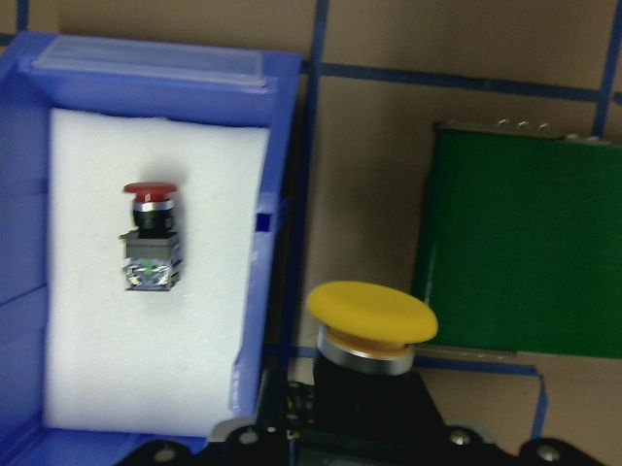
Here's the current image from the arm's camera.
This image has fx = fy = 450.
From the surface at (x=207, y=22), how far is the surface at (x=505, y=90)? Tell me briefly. The distance of the surface at (x=207, y=22) from the surface at (x=505, y=90) is about 24.8 cm.
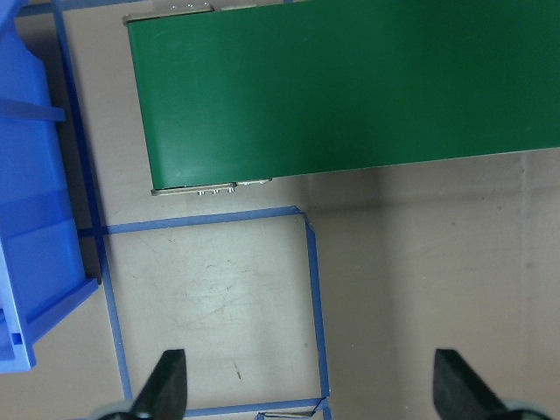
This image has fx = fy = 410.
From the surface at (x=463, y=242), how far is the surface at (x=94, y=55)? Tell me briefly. The distance of the surface at (x=463, y=242) from the surface at (x=94, y=55) is about 45.0 cm.
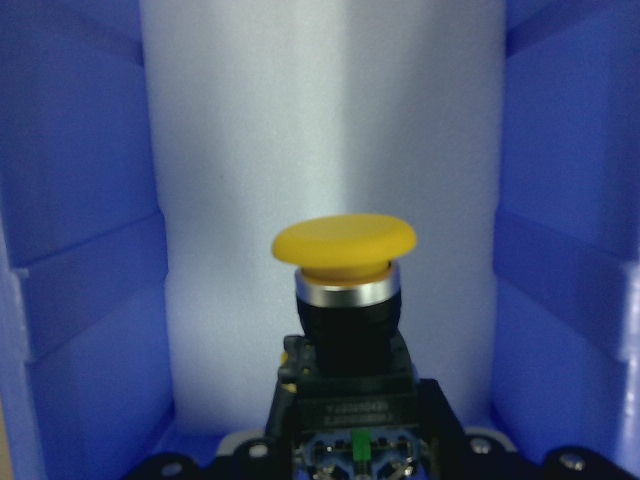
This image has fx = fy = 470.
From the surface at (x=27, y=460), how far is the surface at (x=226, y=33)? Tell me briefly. The distance of the surface at (x=27, y=460) from the surface at (x=226, y=33) is about 19.4 cm.
